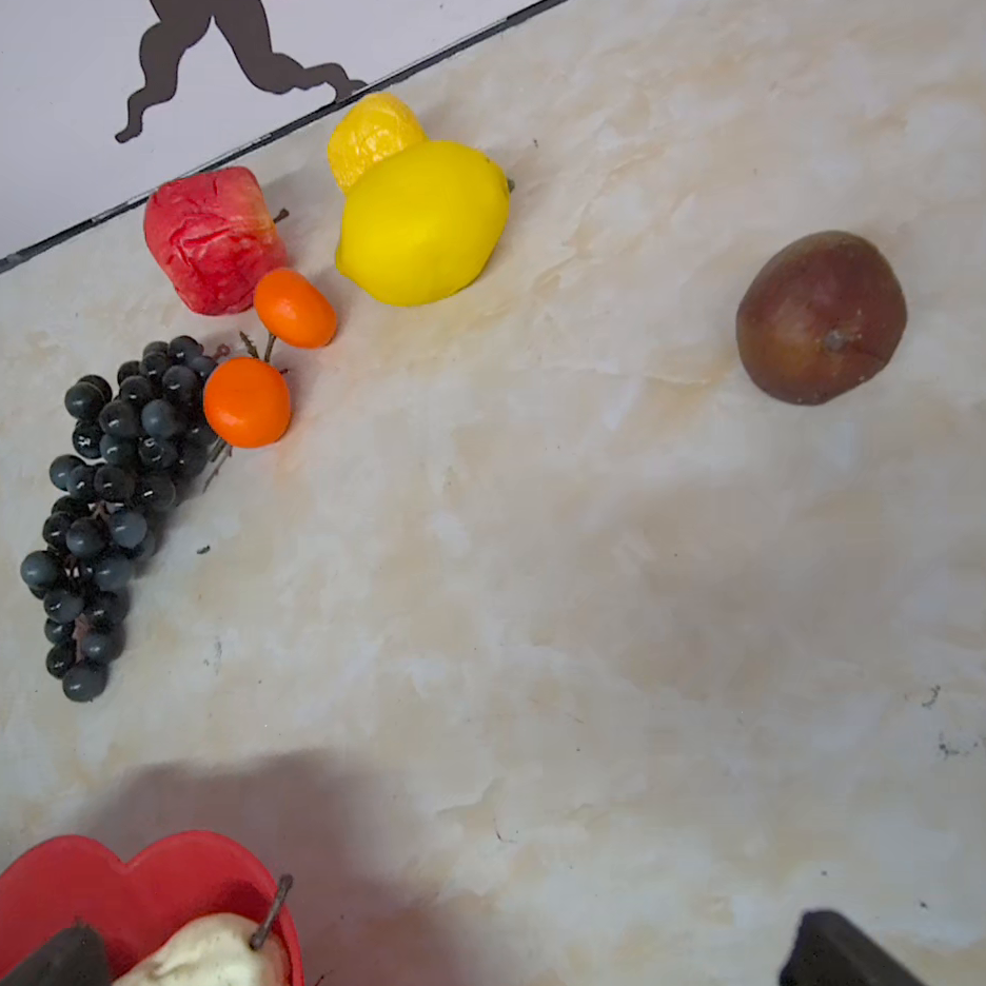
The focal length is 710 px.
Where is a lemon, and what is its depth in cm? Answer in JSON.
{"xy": [429, 202], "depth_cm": 31.5}
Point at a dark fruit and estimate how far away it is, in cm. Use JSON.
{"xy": [823, 316], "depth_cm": 22.8}
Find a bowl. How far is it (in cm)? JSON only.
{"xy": [191, 874], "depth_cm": 24.5}
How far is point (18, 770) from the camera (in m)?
0.36
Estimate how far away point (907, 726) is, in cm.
21.4
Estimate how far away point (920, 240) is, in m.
0.27
